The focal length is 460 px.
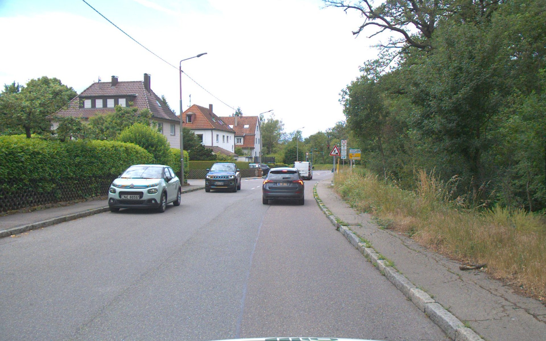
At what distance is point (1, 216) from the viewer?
38.5ft

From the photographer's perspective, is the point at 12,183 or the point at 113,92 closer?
the point at 12,183

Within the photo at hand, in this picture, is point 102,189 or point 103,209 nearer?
point 103,209

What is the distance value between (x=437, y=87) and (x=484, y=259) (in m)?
10.8

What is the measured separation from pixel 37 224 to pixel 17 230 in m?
0.86

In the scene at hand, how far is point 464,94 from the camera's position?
14.3m

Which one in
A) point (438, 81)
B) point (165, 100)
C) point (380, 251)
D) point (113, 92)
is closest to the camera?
point (380, 251)

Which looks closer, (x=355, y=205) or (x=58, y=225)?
(x=58, y=225)

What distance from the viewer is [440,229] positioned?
887cm

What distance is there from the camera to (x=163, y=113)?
54.7 m

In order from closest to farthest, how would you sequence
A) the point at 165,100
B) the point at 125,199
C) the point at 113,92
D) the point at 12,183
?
the point at 12,183 < the point at 125,199 < the point at 113,92 < the point at 165,100

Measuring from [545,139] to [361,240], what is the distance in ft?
37.7

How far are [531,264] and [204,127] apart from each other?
70.0m

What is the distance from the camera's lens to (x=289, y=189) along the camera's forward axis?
1780 cm

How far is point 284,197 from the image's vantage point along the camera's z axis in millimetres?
17742

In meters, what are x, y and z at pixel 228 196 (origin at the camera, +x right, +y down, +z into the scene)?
(-2.55, 1.40, 23.78)

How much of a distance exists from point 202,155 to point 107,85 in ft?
46.0

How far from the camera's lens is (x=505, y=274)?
6128mm

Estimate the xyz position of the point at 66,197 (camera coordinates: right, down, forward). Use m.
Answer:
(-7.11, 0.94, 15.46)

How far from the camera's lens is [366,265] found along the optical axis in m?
7.52

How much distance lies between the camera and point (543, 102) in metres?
17.5

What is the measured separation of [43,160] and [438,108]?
1260 cm

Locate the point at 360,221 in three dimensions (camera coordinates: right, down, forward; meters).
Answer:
(2.24, 1.38, 12.39)
